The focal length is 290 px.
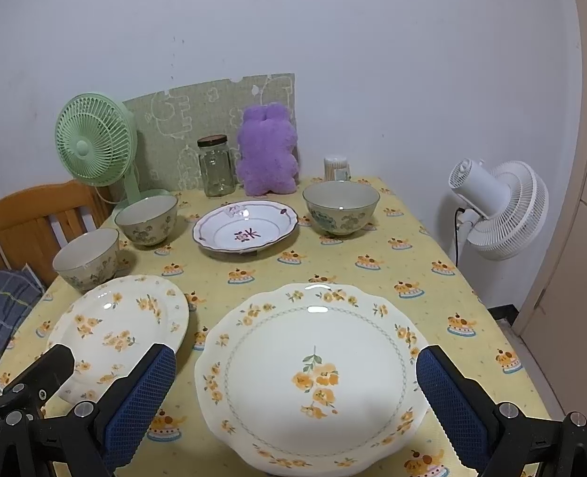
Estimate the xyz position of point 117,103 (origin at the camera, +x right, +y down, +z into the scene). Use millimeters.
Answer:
(-338, -269, 444)

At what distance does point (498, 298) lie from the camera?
1075 millimetres

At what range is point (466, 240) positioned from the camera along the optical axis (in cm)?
70.0

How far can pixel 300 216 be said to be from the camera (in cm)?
55.9

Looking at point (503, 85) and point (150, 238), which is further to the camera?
point (503, 85)

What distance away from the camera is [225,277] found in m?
0.407

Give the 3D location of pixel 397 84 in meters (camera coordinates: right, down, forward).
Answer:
(0.267, -0.408, 0.646)

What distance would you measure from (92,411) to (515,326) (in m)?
1.566

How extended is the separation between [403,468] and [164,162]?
2.650 ft

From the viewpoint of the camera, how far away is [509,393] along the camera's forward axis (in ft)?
0.666

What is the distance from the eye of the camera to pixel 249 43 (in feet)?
1.917

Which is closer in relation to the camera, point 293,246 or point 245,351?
point 245,351

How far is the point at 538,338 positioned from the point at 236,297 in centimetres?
135.0

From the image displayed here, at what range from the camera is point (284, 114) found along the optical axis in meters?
0.651

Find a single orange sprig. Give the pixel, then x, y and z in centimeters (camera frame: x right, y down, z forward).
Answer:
(311, 379), at (1.7, 13.2, 25.0)

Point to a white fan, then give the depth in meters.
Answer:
(505, 210), 0.583 meters

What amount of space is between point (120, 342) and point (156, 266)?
167mm

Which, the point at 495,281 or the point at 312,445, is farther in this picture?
the point at 495,281

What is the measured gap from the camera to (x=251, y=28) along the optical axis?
56.5 cm
